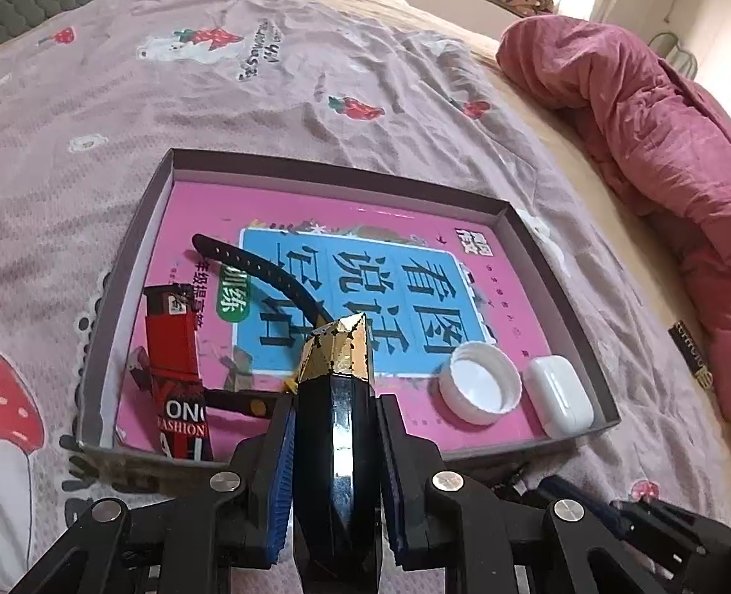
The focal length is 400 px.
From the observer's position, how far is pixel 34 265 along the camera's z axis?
0.184 m

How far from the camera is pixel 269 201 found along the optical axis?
293 mm

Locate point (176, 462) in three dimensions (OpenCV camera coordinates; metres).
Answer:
(-0.072, 0.064, 0.131)

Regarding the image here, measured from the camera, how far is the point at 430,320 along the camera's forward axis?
26.4 centimetres

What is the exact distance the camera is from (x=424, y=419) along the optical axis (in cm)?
21.3

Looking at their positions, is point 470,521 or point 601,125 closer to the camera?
point 470,521

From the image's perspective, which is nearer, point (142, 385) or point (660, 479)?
point (142, 385)

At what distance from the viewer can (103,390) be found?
0.497 ft

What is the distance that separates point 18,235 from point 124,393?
0.145m

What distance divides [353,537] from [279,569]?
99 millimetres

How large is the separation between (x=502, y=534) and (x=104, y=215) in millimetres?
287

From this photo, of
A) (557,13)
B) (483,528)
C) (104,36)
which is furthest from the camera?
(557,13)

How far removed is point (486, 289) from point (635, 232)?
1.622 feet

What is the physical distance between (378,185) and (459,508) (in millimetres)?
286

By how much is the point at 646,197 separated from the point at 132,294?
82.0 centimetres

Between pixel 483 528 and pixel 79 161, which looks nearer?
pixel 483 528

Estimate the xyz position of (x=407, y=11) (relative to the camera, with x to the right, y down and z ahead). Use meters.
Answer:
(0.177, -1.087, 1.219)

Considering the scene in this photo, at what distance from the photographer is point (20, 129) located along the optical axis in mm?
245

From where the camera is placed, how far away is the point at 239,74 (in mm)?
420

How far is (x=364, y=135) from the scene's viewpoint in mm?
410

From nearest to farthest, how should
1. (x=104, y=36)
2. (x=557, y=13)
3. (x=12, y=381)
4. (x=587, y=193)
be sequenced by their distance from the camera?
(x=12, y=381) → (x=104, y=36) → (x=587, y=193) → (x=557, y=13)

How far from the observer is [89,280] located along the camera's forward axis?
200mm

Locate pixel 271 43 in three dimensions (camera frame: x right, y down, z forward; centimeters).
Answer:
(-13.8, -39.3, 51.0)
